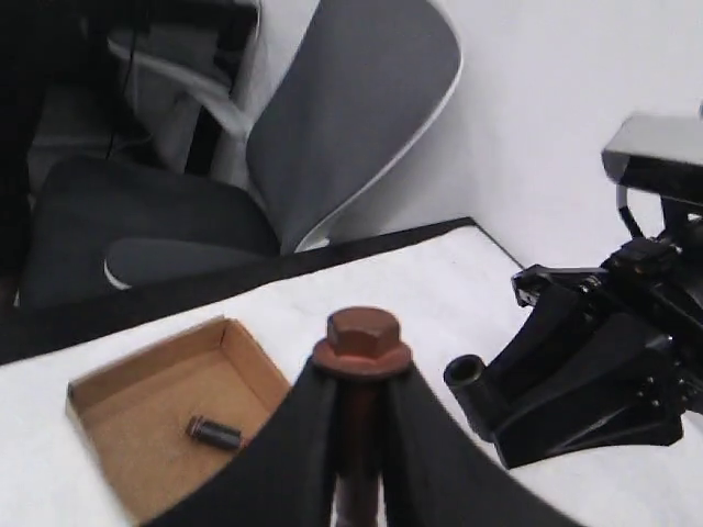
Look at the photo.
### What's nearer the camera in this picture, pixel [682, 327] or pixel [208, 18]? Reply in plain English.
Pixel [682, 327] is nearer.

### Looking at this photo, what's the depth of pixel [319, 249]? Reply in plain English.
The depth is 74.0 centimetres.

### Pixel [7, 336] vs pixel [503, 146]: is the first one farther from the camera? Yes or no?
no

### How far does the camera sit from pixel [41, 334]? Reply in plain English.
Somewhere near 49.6 centimetres.

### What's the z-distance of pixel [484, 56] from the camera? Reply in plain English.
Roughly 87.3 centimetres from the viewpoint.

